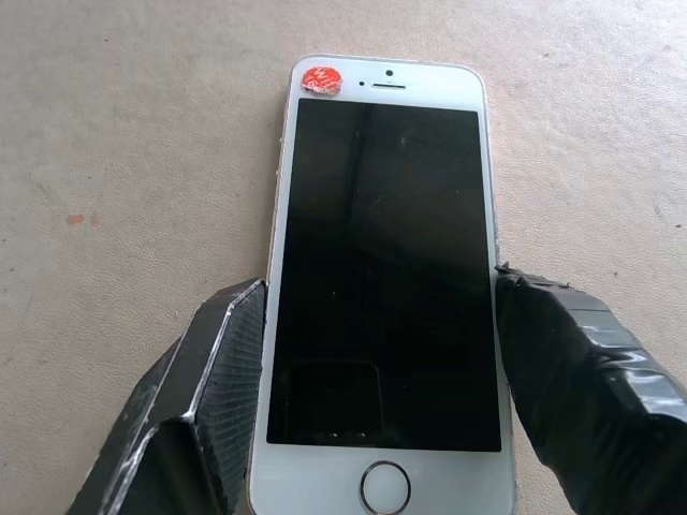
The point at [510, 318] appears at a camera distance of 9 cm.
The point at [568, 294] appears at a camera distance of 8 cm.
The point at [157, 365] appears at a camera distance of 7 cm.
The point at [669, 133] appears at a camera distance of 14 cm.
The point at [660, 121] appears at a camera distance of 14 cm.
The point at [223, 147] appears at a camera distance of 13 cm.
